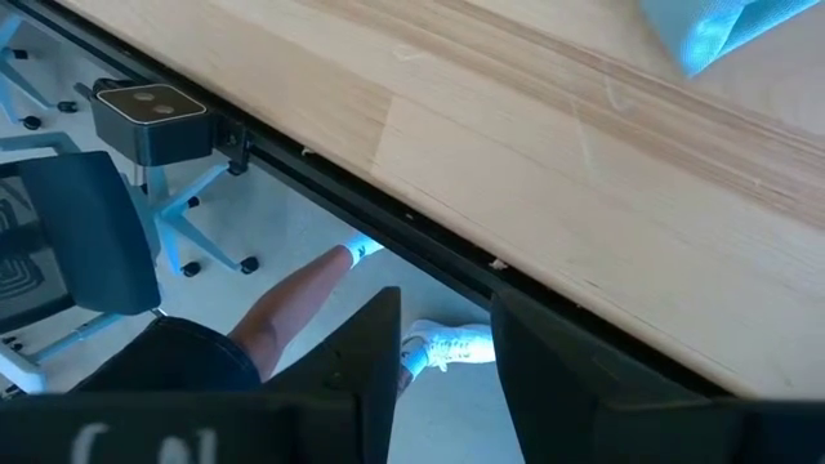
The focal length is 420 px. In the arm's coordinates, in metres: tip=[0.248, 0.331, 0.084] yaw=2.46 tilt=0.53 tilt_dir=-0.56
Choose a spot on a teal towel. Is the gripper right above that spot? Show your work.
Teal towel: pixel (703, 27)
Where the gripper would land: (542, 199)
Gap right in the picture ≈ 0.044 m
Gap up in the picture ≈ 0.068 m
Picture right, in the arm's axes = (cos(yaw), sin(yaw)) = (cos(2.46), sin(2.46)) = (-0.777, 0.630)
Picture up, in the arm's axes = (-sin(yaw), cos(yaw)) = (-0.630, -0.777)
Move = gap right × picture right + gap up × picture up = 0.044 × (-0.777, 0.630) + 0.068 × (-0.630, -0.777) = (-0.077, -0.025) m
Target = tip + move = (0.248, 0.331) + (-0.077, -0.025) = (0.171, 0.306) m
Length of the move = √((-0.077)² + (-0.025)²) = 0.081 m
Lined up (within 0.02 m)? 0.081 ≥ 0.02, so no
